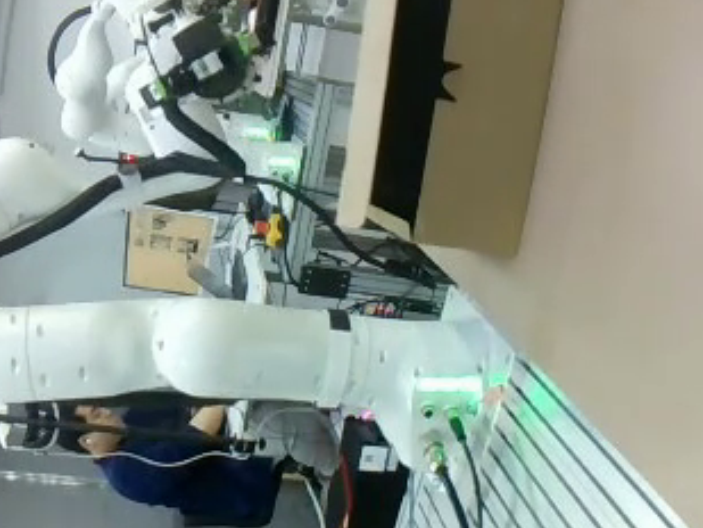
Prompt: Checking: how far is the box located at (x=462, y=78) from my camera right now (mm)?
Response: 603 mm from the camera.

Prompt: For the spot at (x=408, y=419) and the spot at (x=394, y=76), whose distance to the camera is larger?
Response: The spot at (x=408, y=419) is further.

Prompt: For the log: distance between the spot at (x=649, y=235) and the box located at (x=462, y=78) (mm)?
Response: Approximately 214 mm.

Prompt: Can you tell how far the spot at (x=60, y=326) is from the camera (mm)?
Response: Looks like 831 mm.

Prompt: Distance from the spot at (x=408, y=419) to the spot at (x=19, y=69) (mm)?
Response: 4697 mm or so.

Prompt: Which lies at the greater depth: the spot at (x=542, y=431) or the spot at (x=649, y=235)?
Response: The spot at (x=542, y=431) is the farther one.

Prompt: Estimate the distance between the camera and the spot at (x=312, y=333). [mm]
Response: Approximately 914 mm.

